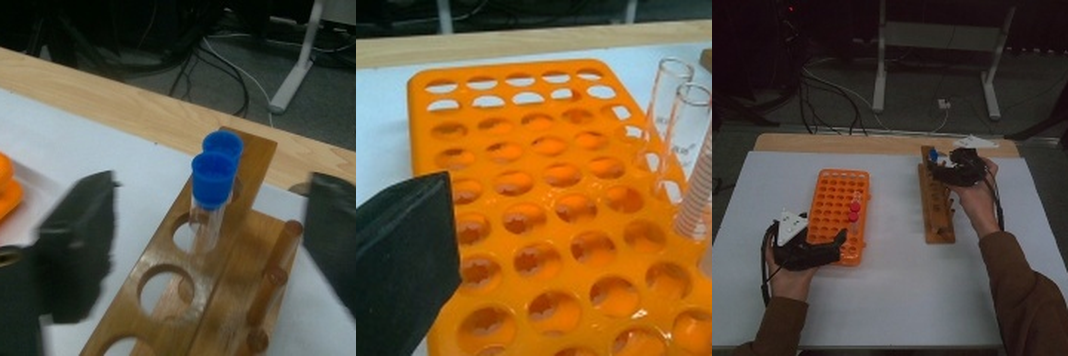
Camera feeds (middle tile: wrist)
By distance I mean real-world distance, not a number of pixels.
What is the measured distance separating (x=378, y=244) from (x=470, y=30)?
1.892m

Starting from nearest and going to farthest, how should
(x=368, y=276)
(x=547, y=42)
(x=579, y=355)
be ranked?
(x=368, y=276)
(x=579, y=355)
(x=547, y=42)

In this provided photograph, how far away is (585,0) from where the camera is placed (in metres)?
2.152

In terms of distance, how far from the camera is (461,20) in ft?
6.211

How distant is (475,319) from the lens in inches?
5.90

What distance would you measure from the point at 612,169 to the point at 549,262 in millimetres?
63

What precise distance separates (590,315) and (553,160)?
0.084m

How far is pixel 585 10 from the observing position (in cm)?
207.0

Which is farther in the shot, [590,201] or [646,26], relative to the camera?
[646,26]

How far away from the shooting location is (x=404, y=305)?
7.6cm

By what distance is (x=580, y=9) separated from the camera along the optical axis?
2.080 metres

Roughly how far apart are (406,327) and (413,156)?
0.476 ft

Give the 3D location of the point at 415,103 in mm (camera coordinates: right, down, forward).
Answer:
(-61, -40, 245)

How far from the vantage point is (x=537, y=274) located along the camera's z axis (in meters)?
0.168

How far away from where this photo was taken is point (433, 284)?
3.32 inches

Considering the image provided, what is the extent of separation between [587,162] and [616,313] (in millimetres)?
80

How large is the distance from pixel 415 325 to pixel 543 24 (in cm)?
198.5

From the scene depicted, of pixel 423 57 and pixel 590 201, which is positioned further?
pixel 423 57

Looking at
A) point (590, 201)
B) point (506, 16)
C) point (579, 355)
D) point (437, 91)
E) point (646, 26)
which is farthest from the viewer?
point (506, 16)

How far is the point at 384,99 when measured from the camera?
335 millimetres

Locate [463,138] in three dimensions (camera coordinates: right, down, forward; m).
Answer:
(-0.033, -0.019, 0.222)

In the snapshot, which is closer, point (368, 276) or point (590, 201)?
point (368, 276)

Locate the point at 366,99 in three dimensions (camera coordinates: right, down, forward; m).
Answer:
(-0.116, -0.056, 0.335)
